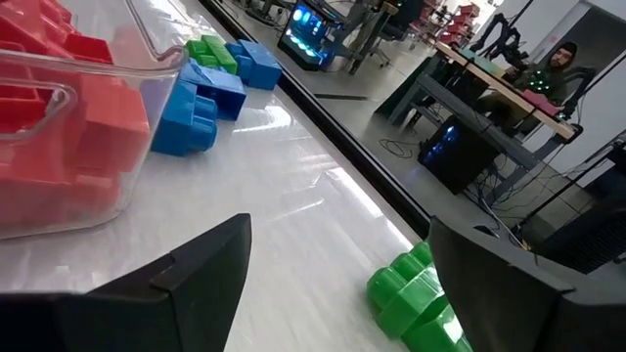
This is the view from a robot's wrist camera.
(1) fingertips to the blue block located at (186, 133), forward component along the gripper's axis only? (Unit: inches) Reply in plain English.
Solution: The remaining forward travel before the fingers are even with the blue block located at (186, 133) is 5.6 in.
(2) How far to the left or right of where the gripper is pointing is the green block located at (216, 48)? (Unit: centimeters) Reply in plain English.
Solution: For the fingers to line up with the green block located at (216, 48), the hand should shift 12.0 cm left.
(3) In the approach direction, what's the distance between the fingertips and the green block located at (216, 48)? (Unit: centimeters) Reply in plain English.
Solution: Looking down the gripper's axis, the fingertips are behind the green block located at (216, 48) by 28.9 cm.
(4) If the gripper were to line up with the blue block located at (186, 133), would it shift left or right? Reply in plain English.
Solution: In the photo, the blue block located at (186, 133) is found to the left of the gripper.
